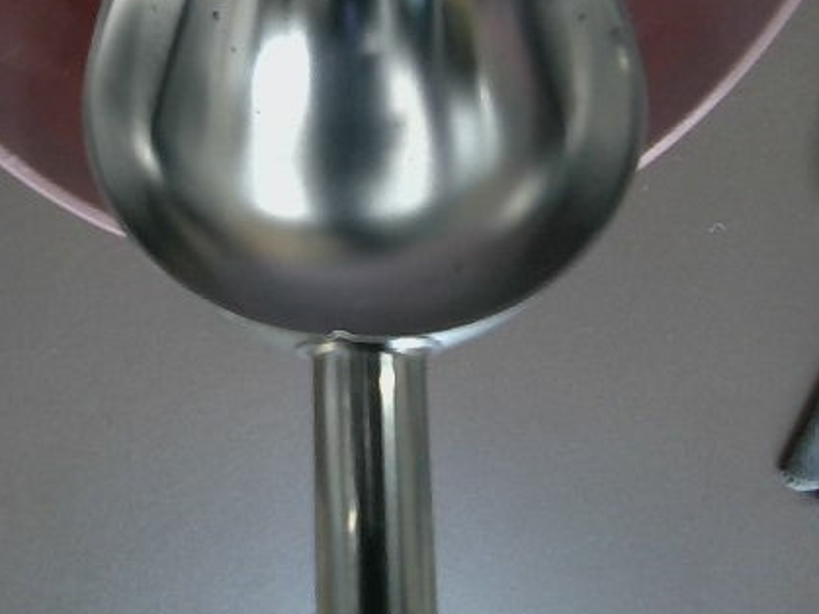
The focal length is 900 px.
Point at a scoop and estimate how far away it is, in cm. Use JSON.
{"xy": [366, 141], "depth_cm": 14.5}
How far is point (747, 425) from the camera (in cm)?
36.0
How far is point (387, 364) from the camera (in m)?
0.124
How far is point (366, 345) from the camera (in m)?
0.126
